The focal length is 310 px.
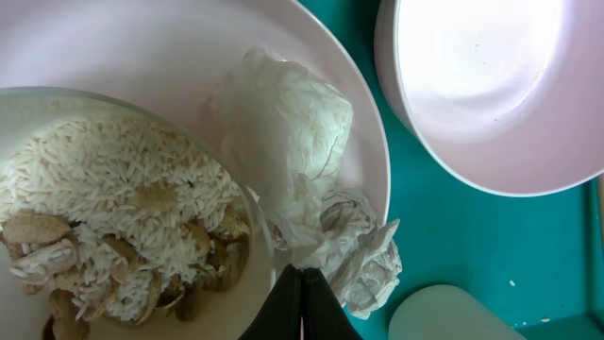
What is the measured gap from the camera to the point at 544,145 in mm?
134

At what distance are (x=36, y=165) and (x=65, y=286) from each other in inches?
1.88

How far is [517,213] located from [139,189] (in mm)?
199

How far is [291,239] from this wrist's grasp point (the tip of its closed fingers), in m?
0.016

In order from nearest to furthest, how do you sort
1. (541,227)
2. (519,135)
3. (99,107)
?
(99,107)
(519,135)
(541,227)

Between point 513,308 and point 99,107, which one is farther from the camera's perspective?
point 513,308

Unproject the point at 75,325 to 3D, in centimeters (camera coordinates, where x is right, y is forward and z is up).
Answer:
(-9.1, 12.2, -6.2)

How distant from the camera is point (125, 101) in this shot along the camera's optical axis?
12.6 cm

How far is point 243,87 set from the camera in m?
0.112

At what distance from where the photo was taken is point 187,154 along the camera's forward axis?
0.123 meters

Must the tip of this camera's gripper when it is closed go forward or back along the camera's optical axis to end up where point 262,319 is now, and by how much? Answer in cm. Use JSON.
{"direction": "back", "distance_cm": 3.4}

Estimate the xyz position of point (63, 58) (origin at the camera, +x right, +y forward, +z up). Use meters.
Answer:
(-0.086, 0.109, 0.041)

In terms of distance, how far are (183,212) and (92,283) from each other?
0.147 ft

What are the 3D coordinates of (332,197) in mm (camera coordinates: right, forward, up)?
(12, 124, -11)

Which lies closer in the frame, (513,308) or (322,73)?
(322,73)

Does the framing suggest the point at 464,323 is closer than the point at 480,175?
No

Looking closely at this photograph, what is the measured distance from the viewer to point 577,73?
5.37 inches

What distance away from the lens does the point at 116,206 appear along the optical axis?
0.117 metres

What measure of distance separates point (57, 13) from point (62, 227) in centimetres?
7.6

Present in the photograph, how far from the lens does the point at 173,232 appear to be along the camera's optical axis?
121mm

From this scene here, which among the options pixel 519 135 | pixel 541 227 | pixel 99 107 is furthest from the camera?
pixel 541 227

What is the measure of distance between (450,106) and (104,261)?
165mm

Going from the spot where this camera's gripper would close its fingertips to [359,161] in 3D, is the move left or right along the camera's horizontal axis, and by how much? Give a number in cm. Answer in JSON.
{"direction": "right", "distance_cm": 2.6}

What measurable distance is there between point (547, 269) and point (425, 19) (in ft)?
0.576

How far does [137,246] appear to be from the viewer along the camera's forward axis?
11.8 centimetres

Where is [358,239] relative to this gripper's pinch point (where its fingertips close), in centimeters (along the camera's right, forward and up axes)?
(2.3, 2.7, 0.6)

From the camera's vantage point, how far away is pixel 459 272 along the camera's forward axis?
7.21 inches
